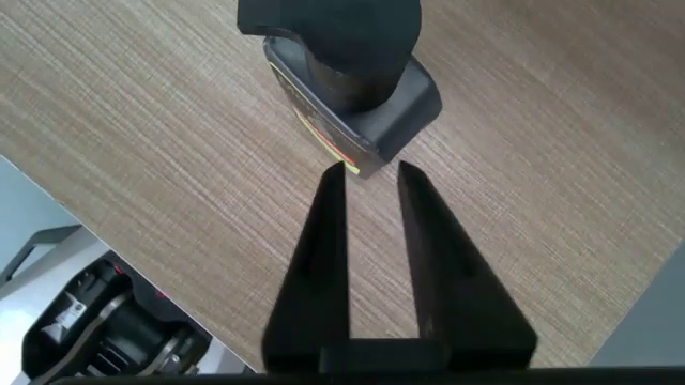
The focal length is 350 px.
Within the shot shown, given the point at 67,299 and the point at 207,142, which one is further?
the point at 67,299

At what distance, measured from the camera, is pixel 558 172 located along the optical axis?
0.705 feet

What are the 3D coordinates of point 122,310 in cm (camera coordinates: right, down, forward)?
(-43.0, 23.3, 68.0)

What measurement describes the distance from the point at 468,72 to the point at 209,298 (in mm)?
210

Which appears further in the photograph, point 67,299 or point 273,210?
point 67,299

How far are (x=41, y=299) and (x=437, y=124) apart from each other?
2.549 feet

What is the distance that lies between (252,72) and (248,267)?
0.120m

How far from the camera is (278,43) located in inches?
4.38

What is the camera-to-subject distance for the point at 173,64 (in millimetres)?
214

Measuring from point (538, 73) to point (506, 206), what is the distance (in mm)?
87

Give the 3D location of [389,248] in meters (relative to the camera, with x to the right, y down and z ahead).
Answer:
(0.029, 0.034, 0.211)

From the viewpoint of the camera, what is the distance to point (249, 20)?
0.273 ft

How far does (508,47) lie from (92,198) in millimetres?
273

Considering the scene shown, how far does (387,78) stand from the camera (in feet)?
0.279

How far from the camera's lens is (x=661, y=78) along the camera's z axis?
0.718 feet

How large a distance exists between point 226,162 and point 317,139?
57 millimetres

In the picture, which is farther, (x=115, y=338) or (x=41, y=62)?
(x=115, y=338)

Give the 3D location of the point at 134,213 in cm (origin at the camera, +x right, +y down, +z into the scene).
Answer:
(-12.4, 1.3, 20.8)

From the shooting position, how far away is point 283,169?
0.695 feet

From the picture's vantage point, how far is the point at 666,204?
215mm

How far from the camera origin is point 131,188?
0.209 metres
